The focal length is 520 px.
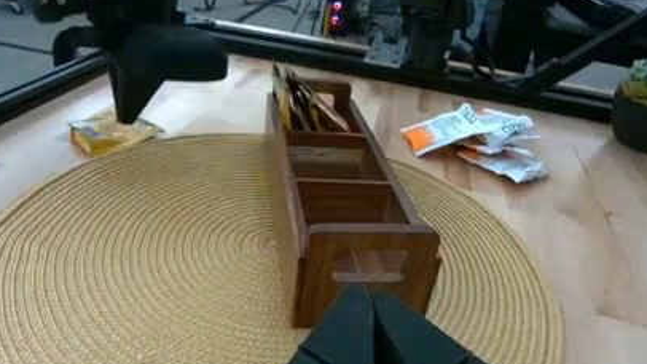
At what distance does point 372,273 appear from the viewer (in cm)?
26.4

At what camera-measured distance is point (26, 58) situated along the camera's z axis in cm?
297.2

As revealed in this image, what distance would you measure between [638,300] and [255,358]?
270 millimetres

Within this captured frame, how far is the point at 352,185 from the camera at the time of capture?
12.71 inches

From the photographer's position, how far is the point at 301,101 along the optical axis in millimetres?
419

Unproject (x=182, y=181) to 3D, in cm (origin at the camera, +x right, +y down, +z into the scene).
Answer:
(-11.2, 0.0, 41.2)

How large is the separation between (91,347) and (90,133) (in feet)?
0.842

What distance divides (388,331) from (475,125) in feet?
1.605

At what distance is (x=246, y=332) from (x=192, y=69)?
191mm

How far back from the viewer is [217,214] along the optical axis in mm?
374

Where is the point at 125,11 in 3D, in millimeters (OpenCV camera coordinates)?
(-144, -123, 384)

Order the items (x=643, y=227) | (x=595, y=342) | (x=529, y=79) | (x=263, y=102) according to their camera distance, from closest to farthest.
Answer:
(x=595, y=342), (x=643, y=227), (x=263, y=102), (x=529, y=79)

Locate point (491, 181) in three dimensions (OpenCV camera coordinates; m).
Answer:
(0.161, 0.000, 0.493)

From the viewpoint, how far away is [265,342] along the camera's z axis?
27.1cm

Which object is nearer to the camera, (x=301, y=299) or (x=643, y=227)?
(x=301, y=299)

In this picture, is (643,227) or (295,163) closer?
(295,163)

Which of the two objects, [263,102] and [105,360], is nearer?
[105,360]

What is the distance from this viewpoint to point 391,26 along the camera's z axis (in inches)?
30.33

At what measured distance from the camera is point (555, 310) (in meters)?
0.325

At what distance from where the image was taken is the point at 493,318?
0.310 m

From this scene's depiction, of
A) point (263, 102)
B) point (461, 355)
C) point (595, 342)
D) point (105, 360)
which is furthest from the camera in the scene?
point (263, 102)

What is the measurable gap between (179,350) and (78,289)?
0.249 ft

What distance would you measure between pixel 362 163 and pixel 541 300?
0.510 feet
